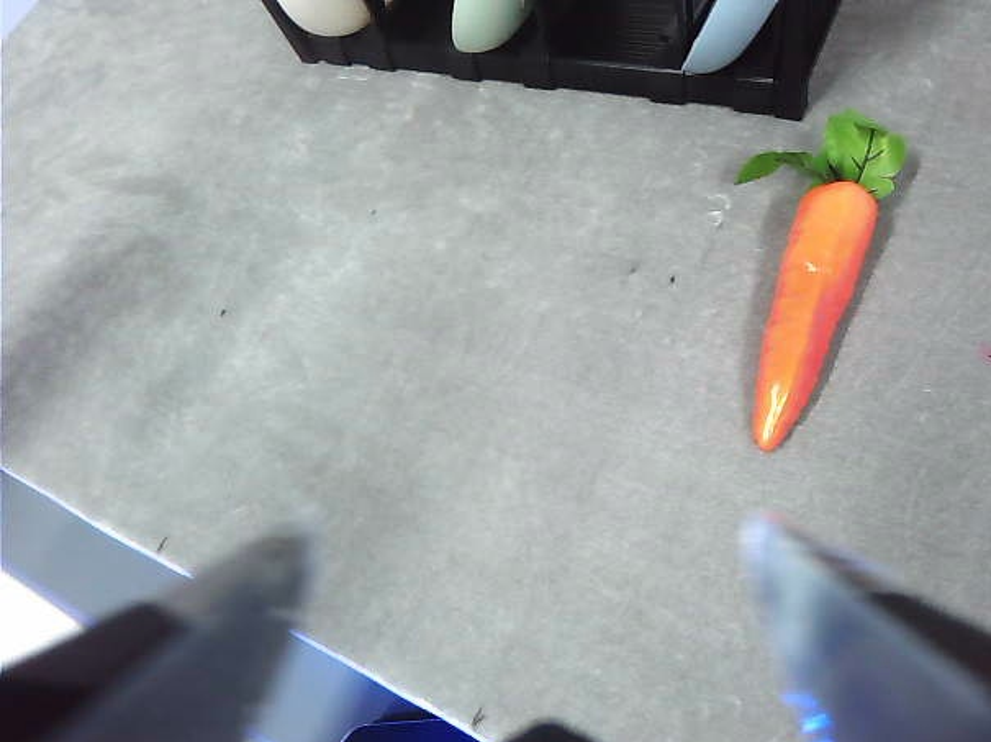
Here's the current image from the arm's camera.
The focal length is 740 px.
When the gripper slides sideways to push the carrot near (860, 156), which side of the gripper leads, left or right, from the camera's view?
=> Right
Would a gripper starting at the left edge of the image have more or less risk of hitting the carrot near (860, 156) than one at the right edge?
=> Less
